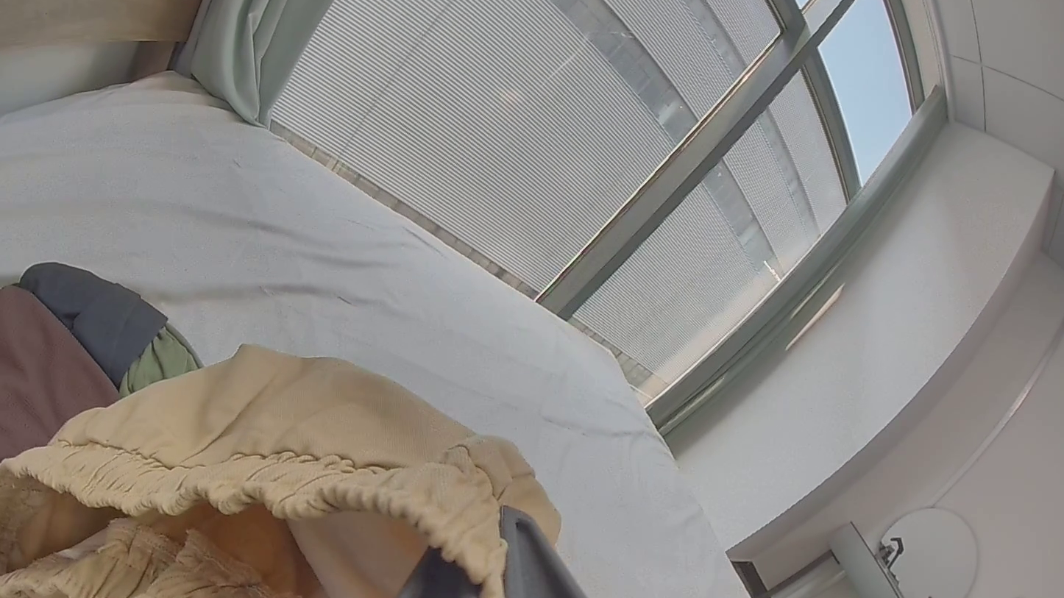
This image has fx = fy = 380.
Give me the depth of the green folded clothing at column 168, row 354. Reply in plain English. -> Close to 11.8 inches.
